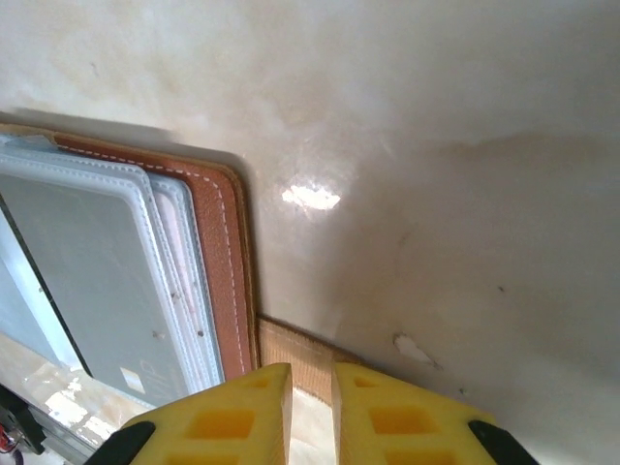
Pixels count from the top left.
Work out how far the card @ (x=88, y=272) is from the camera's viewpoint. The camera is separated from the card @ (x=88, y=272) by 0.108 metres.
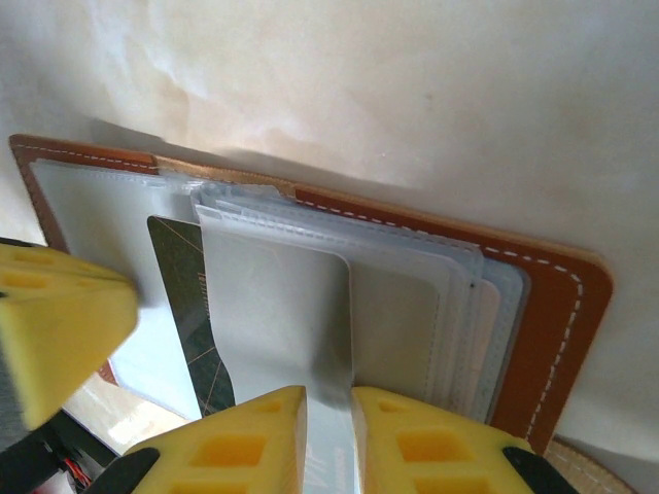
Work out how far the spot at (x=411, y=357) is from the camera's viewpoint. The camera is separated from the spot at (x=411, y=357) by 0.079 metres.
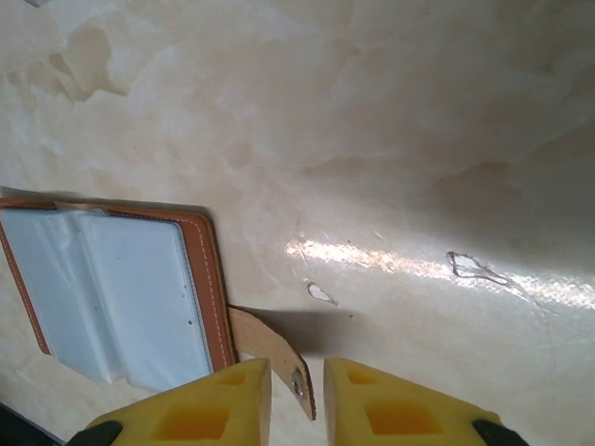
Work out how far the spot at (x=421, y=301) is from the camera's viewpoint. The camera is separated from the spot at (x=421, y=301) by 0.127 metres.
